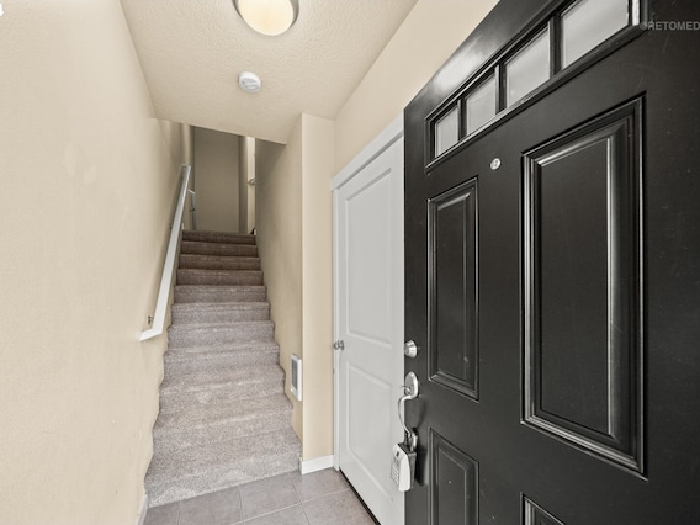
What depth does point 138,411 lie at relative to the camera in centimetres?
149

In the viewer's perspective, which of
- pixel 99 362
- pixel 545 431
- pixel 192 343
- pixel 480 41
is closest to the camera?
pixel 545 431

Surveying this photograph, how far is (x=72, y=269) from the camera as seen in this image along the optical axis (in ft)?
2.75

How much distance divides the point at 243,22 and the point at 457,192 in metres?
1.28

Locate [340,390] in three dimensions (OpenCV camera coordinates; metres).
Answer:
(-0.07, 0.85, 1.96)

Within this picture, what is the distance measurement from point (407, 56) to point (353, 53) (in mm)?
365

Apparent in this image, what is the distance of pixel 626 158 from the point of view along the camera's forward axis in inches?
20.1

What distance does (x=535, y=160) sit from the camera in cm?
66

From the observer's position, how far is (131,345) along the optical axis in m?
1.38

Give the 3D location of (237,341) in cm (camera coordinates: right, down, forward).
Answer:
(-103, 72, 265)

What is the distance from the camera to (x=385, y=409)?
149 centimetres

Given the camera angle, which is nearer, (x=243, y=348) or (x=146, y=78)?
(x=146, y=78)

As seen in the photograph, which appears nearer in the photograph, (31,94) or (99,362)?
(31,94)

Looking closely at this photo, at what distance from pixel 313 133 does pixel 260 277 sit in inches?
74.6

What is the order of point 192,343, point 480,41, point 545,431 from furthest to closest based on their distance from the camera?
point 192,343 > point 480,41 > point 545,431

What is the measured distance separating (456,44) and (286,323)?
2.08 meters

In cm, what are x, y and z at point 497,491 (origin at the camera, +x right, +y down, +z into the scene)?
(36, 55, 73)

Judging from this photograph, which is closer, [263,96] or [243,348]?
[263,96]

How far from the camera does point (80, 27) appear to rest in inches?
35.3

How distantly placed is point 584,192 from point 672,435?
406 mm

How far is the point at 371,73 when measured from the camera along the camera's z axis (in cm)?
162

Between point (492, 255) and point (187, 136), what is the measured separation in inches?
158

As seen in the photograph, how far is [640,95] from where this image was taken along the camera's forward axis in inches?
19.3
